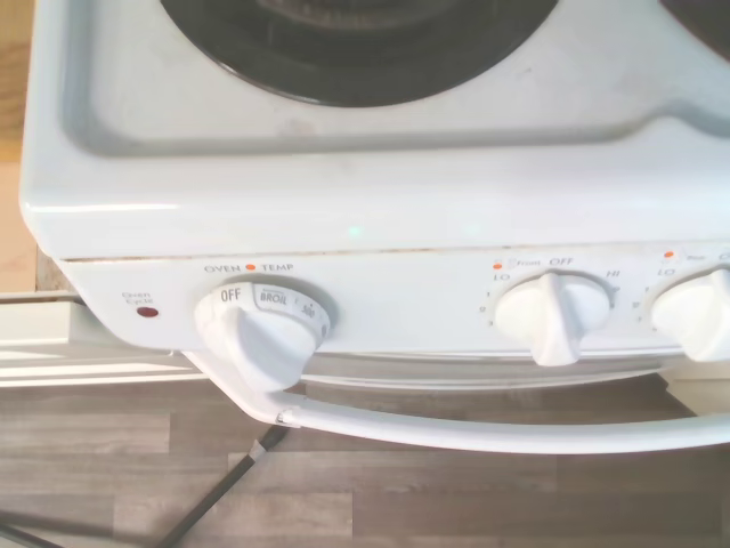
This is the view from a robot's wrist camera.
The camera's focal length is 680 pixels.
Prompt: Find a burner knob. Give the pixel, then the depth in centimetres.
Response: <553, 319>, 29.4cm

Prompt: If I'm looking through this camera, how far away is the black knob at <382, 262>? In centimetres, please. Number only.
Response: black knob not visible

